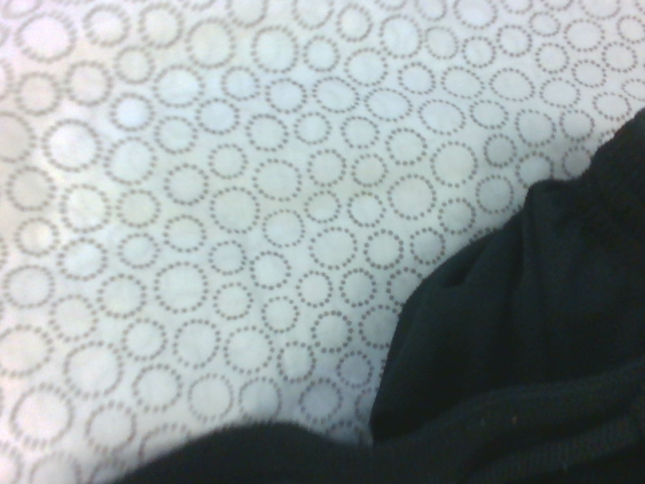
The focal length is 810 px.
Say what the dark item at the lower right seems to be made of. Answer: Soft fabric
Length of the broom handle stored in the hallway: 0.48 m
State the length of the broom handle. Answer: The broom handle is 0.48 m long.
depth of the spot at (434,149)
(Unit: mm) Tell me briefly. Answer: It's 304 mm away.
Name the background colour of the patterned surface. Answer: White
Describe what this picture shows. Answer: A black piece of fabric, possibly clothing, lies on a white surface printed with rings of small grey-brown dots.
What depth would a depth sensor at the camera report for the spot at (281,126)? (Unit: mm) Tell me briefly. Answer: The camera is 300 mm from the spot at (281,126).
